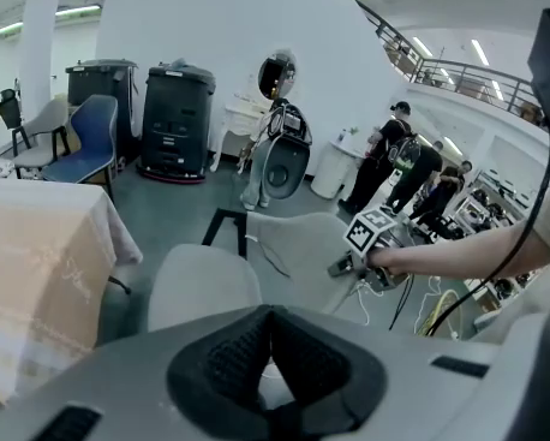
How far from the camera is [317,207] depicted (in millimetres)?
2210

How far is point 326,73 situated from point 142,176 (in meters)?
2.38

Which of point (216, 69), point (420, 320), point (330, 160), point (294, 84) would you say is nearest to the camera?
point (420, 320)

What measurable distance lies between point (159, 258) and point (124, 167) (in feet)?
4.01

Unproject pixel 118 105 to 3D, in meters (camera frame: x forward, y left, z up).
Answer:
(1.145, 1.407, 1.042)

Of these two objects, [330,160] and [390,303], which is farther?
[330,160]

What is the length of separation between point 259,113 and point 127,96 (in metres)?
1.36

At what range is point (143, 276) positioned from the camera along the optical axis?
89.2 centimetres

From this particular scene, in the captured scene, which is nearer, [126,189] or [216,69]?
[126,189]

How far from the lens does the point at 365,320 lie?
1.17 m

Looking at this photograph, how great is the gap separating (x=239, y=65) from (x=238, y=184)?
1.35 metres

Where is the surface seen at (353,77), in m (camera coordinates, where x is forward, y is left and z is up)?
(1.870, -1.021, 1.836)

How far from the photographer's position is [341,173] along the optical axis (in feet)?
7.48

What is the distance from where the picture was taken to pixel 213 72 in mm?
1591

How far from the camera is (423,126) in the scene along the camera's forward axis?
3.93m

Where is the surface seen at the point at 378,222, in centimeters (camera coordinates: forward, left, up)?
(33.1, -20.4, -0.5)

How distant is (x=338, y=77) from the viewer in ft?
6.08

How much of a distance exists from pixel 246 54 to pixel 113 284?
2.38 meters

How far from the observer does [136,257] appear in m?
0.69

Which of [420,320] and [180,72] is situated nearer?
[180,72]

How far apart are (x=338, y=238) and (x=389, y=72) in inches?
111.96

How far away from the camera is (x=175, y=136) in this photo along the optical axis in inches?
53.82

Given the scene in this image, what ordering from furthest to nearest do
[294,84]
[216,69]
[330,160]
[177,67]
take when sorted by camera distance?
[330,160] → [294,84] → [216,69] → [177,67]
